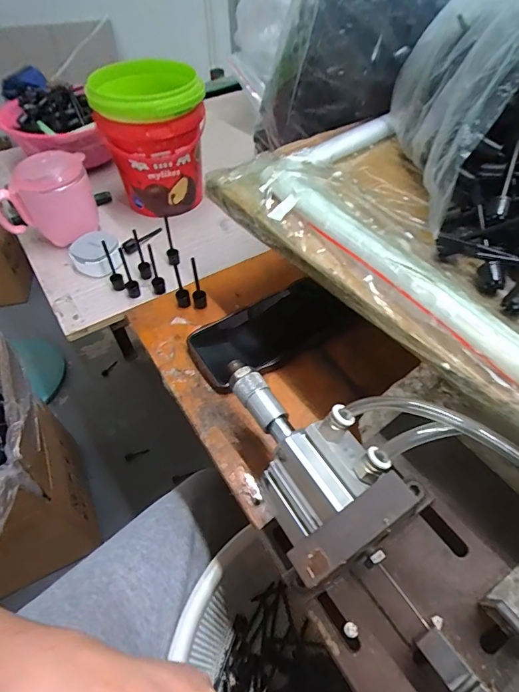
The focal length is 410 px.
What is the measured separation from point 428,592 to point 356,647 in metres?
0.053

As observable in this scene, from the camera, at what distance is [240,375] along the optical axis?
0.989 feet

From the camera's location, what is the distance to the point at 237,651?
0.481 meters

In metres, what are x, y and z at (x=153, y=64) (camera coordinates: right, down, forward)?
(-0.136, -0.362, 0.524)

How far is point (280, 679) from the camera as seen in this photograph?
462mm

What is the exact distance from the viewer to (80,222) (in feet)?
1.871

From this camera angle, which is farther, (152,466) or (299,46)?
(152,466)

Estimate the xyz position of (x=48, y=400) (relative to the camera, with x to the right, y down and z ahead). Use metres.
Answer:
(-0.628, 0.164, 1.217)

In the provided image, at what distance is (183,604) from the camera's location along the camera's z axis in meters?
0.415

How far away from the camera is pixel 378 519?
0.204 meters

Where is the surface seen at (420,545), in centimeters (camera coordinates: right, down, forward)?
(10.0, 12.4, 25.3)

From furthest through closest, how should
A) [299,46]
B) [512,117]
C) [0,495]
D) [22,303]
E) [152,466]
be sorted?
[22,303], [152,466], [0,495], [299,46], [512,117]

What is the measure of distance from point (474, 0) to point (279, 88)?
0.217 m

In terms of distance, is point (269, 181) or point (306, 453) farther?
point (269, 181)

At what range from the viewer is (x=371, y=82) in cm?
41.0

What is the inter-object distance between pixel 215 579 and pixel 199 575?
0.66 inches

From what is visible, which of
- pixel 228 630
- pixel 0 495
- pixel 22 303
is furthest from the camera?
pixel 22 303

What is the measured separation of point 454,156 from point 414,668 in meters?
0.297

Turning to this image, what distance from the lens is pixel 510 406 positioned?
0.205 metres

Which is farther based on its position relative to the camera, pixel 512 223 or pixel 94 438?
pixel 94 438

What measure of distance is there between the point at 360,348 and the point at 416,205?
0.458ft

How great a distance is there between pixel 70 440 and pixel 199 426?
0.815 metres

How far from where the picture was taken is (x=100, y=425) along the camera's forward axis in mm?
1169
